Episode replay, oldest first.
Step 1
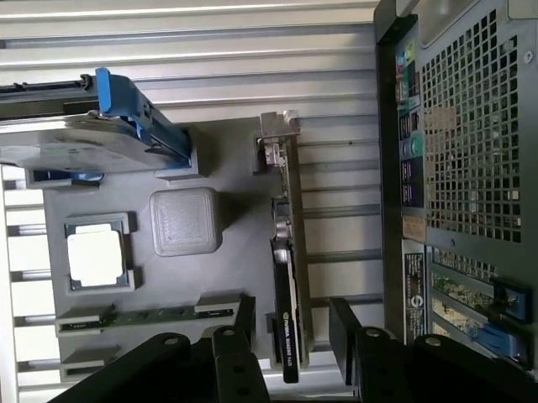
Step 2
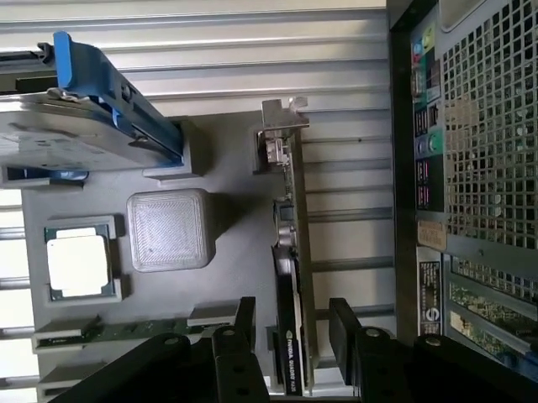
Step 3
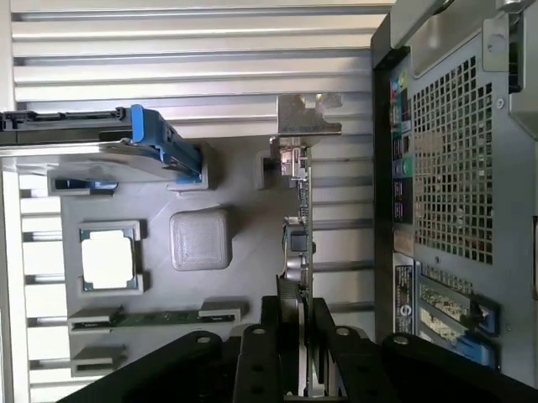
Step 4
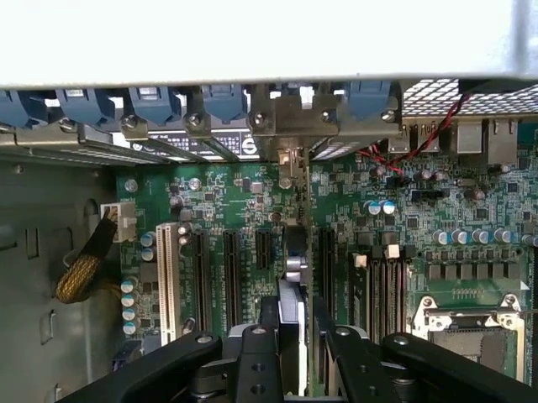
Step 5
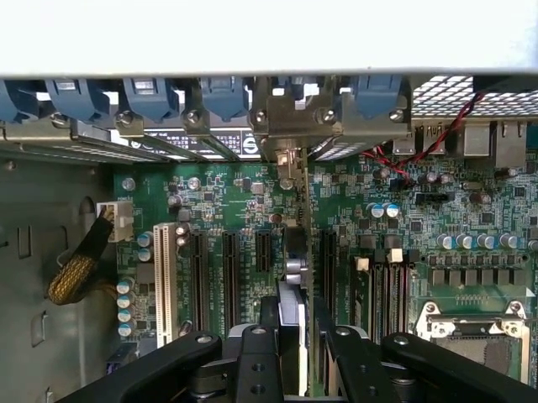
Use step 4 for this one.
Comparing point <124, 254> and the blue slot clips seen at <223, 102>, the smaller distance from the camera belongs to the blue slot clips seen at <223, 102>.
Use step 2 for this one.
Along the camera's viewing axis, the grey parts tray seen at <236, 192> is 25.6 cm out.
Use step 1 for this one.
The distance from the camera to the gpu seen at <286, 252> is 21.0 cm.
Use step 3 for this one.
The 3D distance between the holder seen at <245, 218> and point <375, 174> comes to 12.3 cm.
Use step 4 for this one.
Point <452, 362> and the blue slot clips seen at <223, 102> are 9.4 cm apart.
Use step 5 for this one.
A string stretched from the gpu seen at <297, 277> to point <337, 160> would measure 9.0 cm.
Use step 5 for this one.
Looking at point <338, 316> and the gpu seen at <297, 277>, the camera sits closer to the gpu seen at <297, 277>.
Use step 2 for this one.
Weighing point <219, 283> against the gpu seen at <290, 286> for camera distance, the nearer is the gpu seen at <290, 286>.
